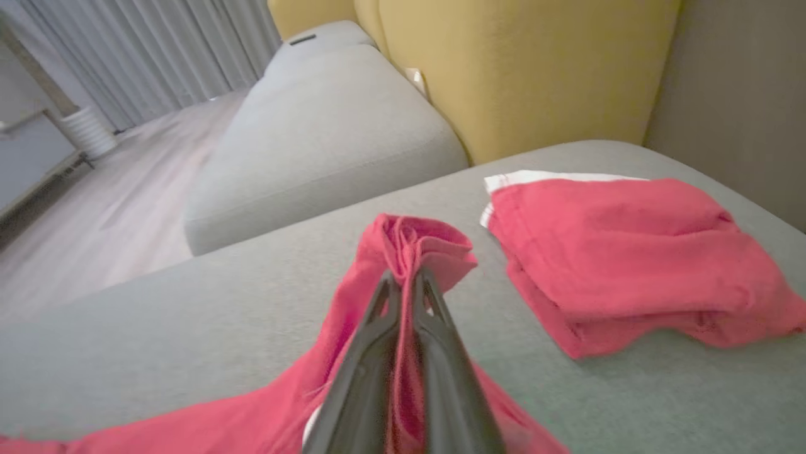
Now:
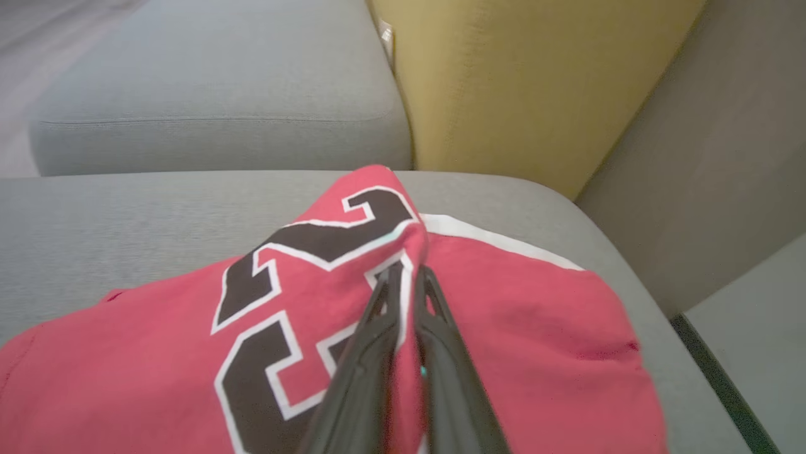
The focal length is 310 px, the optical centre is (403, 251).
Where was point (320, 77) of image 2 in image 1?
[377, 126]
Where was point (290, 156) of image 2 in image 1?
[373, 192]
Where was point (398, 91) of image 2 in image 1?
[441, 115]
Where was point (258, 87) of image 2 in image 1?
[335, 149]
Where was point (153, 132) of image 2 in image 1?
[273, 204]
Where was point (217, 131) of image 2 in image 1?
[316, 189]
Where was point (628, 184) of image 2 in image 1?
[688, 114]
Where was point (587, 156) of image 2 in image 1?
[635, 103]
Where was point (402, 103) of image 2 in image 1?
[448, 122]
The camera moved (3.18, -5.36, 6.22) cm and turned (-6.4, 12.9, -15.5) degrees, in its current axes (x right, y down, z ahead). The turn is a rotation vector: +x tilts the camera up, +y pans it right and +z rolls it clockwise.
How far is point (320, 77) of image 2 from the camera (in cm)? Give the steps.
Same point in image 1: (377, 126)
Lens distortion: small
Without the rotation = (377, 126) rotated by (6.4, -12.9, 15.5) degrees = (345, 66)
Parallax in x = 345 − 320 = 25 px
Pixels from centre = 345 − 403 = -58 px
Depth = (focal length × move right − pixels from centre × move ahead) ÷ parallax = (310 × 3.18 − (-58) × 6.22) ÷ 25 = (985.8 − (-360.76)) ÷ 25 = 1346.56 ÷ 25 = 53.9 cm
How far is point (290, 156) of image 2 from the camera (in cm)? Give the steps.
Same point in image 1: (373, 192)
Lens distortion: small
Without the rotation = (373, 192) rotated by (6.4, -12.9, 15.5) degrees = (322, 136)
Parallax in x = 322 − 290 = 32 px
Pixels from centre = 322 − 403 = -81 px
Depth = (focal length × move right − pixels from centre × move ahead) ÷ parallax = (310 × 3.18 − (-81) × 6.22) ÷ 32 = (985.8 − (-503.82)) ÷ 32 = 1489.62 ÷ 32 = 46.6 cm
